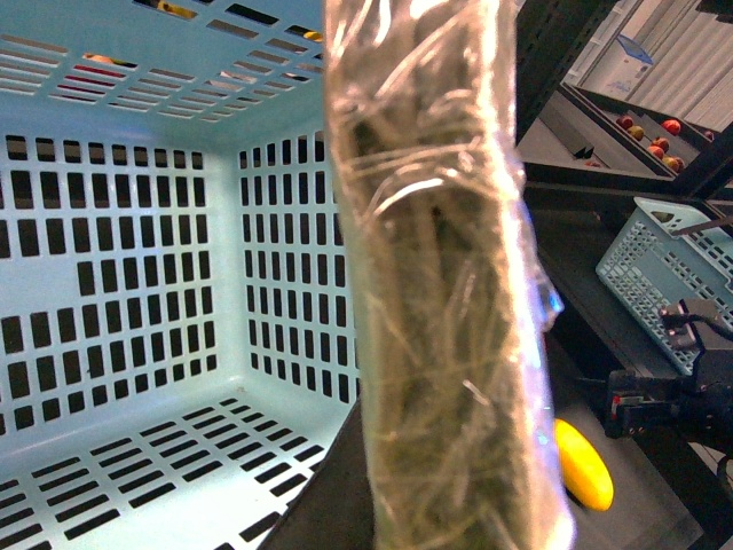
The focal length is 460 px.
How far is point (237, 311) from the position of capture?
0.368 m

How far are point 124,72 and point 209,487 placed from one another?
0.749 feet

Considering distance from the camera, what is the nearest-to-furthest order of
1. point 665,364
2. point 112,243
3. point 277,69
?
point 277,69, point 112,243, point 665,364

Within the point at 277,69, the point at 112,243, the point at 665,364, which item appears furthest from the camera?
the point at 665,364

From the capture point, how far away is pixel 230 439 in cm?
31.2

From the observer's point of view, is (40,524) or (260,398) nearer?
(40,524)

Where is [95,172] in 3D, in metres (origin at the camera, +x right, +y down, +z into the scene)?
(-0.171, -0.068, 0.286)

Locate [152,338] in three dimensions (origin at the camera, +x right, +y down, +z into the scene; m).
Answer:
(-0.157, 0.042, 0.334)

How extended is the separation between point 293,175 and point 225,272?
0.339ft

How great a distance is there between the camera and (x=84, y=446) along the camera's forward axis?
11.42 inches

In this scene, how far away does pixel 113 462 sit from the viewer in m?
0.285

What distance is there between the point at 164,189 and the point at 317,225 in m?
0.114

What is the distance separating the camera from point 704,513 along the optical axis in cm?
69.5

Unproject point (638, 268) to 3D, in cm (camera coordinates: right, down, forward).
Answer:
(63.3, -2.9, 105.5)

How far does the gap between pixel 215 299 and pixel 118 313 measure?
0.071 m

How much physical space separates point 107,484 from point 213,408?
0.088 m

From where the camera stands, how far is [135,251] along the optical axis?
0.312 metres

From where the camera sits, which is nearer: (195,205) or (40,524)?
(40,524)

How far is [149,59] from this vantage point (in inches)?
8.15

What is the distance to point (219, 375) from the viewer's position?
36.3 centimetres

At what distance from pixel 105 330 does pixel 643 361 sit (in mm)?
937

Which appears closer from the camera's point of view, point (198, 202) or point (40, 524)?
point (40, 524)

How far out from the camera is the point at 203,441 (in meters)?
0.310
